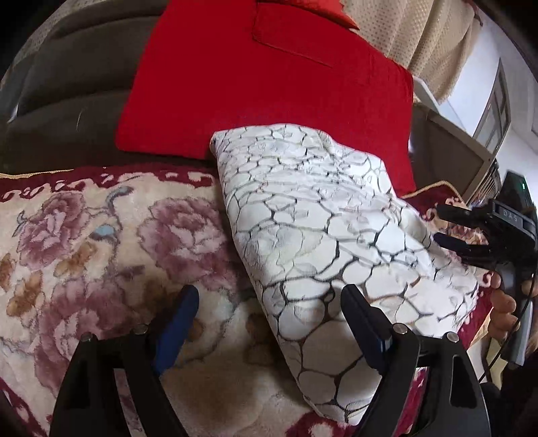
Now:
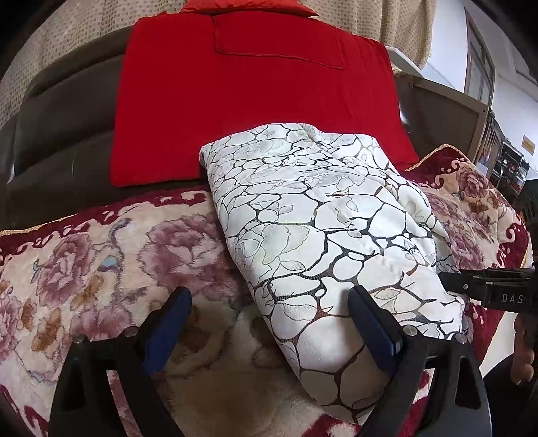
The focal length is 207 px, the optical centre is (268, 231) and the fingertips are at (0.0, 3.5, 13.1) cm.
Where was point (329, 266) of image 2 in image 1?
[339, 272]
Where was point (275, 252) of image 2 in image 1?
[289, 254]
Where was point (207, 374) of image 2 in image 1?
[199, 367]
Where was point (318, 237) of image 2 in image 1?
[330, 244]
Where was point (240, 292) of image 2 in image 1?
[239, 287]
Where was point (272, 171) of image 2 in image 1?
[287, 174]
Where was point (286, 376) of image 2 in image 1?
[274, 375]
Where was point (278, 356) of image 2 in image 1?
[272, 354]
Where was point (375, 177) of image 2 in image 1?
[380, 199]
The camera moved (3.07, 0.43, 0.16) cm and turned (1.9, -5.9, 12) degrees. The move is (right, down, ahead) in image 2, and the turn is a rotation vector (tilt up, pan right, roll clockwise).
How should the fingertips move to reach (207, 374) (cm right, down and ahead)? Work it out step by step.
Same point in image 1: (199, 367)
Lens distortion: too large to triangulate
Estimated depth ≈ 12.5 cm
Right of the camera ≈ -4.6 cm
Down from the camera ≈ 11.0 cm
From the fingertips = (right, down, depth) − fingertips = (-4.6, 11.0, 12.5) − (0.0, 3.5, 13.1) = (-4.6, 7.5, -0.6) cm
Is that point where the fingertips would close? no
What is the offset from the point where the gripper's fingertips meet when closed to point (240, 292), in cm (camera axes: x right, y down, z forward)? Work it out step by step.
Same point in image 1: (239, 287)
Lens distortion: small
With the camera's turn undone = (239, 287) rotated by (-1.9, 5.9, -12) degrees = (273, 297)
Shift in x = 273 − 240 = 33 px
Pixels from centre = 273 − 268 = 5 px
Depth = (focal length × move right − pixels from centre × move ahead) ÷ shift = (207 × 3.07 − 5 × 0.16) ÷ 33 = (635.49 − 0.8) ÷ 33 = 634.69 ÷ 33 = 19.2 cm
Right of the camera ≈ -2.6 cm
Down from the camera ≈ 5.9 cm
From the fingertips = (right, down, depth) − fingertips = (-2.6, 5.9, 19.2) − (0.0, 3.5, 13.1) = (-2.6, 2.4, 6.1) cm
Is that point where the fingertips would close? no
